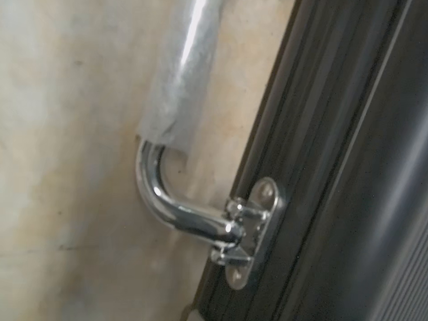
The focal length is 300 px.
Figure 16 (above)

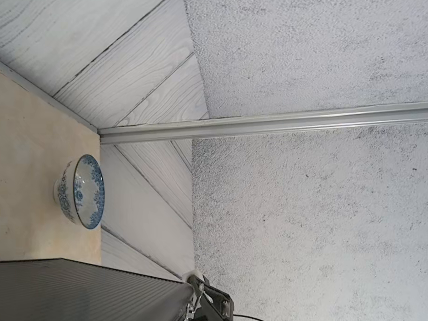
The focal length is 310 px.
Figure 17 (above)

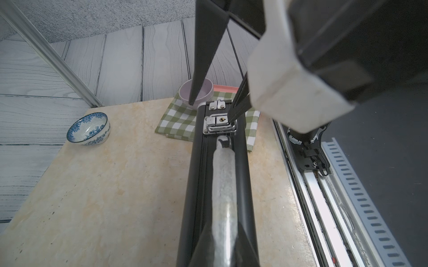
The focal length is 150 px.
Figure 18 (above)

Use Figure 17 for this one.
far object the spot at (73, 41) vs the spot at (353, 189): the spot at (353, 189)
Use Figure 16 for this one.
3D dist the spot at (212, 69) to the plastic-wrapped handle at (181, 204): 43 mm
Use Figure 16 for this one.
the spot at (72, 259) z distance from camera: 97 mm
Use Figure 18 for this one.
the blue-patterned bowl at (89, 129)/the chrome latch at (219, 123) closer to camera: the chrome latch
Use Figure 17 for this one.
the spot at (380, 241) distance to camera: 710 mm
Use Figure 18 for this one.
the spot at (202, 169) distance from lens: 138 mm
